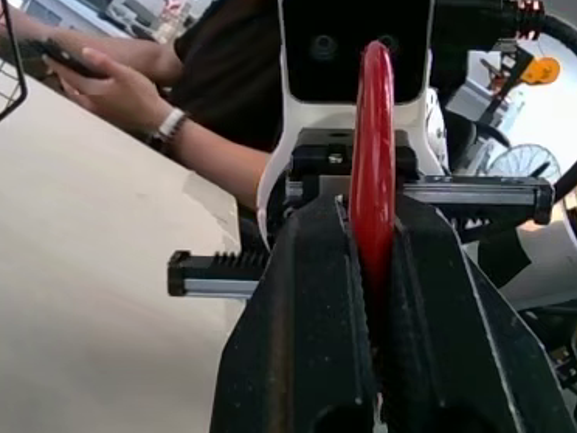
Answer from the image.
Between the point at 2,197 and the point at 323,110, how far is it?
Options: 156 millimetres | 269 millimetres | 53 millimetres | 91 millimetres
Answer:
269 millimetres
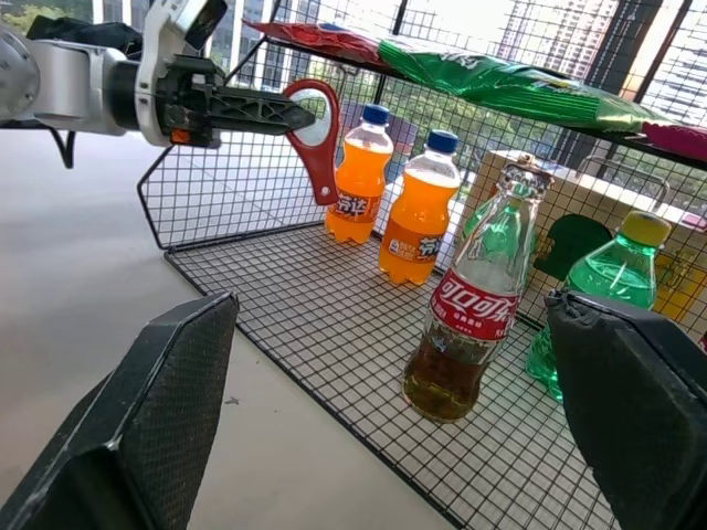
Between the point at 515,413 and the bottle at 475,309, how far is it?
Options: 30 millimetres | 57 millimetres | 107 millimetres
Answer:
107 millimetres
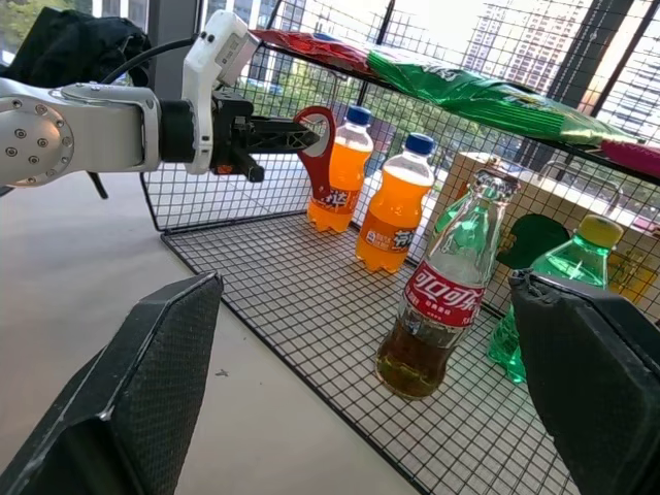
Between the point at 612,236 and the red bottle opener at 316,149, how far is it?
Options: 834 millimetres | 1498 millimetres | 258 millimetres | 464 millimetres
Answer:
258 millimetres
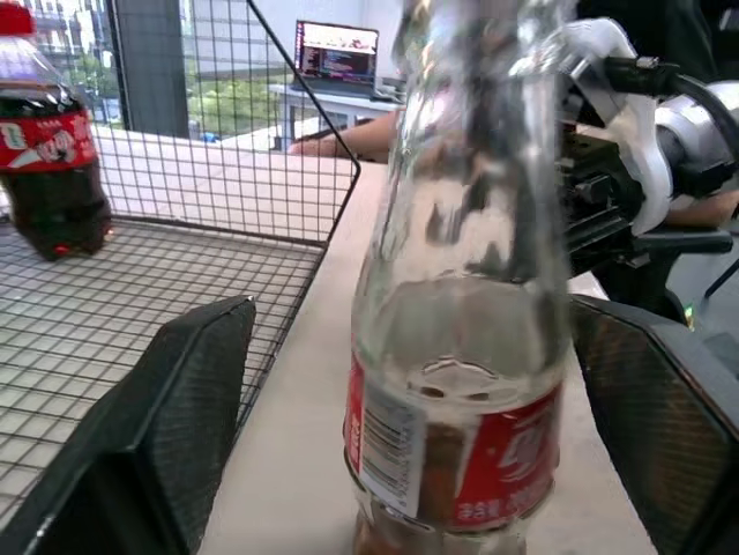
Between the point at 357,335 and the point at 669,190, how far is it?
Options: 100 millimetres | 49 millimetres | 206 millimetres | 424 millimetres
Answer:
206 millimetres
